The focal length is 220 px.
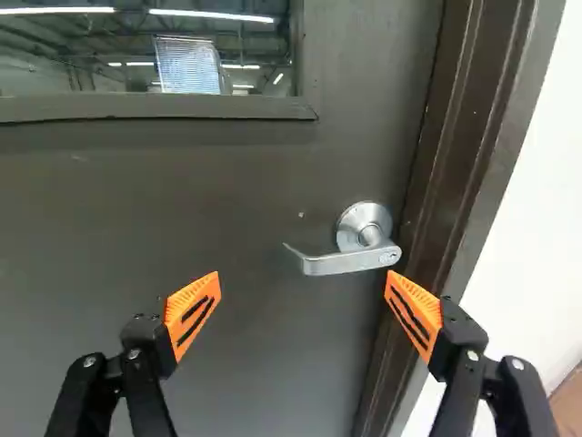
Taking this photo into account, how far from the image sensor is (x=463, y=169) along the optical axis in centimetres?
23.1

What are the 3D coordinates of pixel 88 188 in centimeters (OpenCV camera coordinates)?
(-22.9, -4.2, 23.1)

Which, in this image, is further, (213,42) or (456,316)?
(213,42)

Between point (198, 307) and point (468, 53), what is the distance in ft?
1.092

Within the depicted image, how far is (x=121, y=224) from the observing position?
0.250 m

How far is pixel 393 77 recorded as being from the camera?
249mm

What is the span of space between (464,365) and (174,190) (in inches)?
11.29

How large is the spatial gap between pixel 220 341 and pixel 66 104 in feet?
1.149

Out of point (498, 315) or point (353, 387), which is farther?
point (353, 387)

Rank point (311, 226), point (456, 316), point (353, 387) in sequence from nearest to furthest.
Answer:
point (456, 316), point (311, 226), point (353, 387)

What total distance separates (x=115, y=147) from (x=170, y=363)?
0.226 metres

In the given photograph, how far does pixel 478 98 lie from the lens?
0.676 feet

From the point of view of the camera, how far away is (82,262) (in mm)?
256

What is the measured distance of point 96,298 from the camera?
27.4cm

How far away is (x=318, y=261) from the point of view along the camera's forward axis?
0.789 feet

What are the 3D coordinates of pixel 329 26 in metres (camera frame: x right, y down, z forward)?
(0.031, -0.206, 0.218)

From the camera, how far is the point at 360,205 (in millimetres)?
299

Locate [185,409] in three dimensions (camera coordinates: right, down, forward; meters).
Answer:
(-0.209, 0.334, 0.393)

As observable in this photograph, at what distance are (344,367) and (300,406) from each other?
5.50 inches

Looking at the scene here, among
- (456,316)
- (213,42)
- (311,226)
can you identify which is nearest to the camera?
(456,316)

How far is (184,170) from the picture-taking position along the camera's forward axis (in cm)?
24.2

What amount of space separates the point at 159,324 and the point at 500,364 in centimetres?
17.5

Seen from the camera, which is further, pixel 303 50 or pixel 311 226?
pixel 311 226
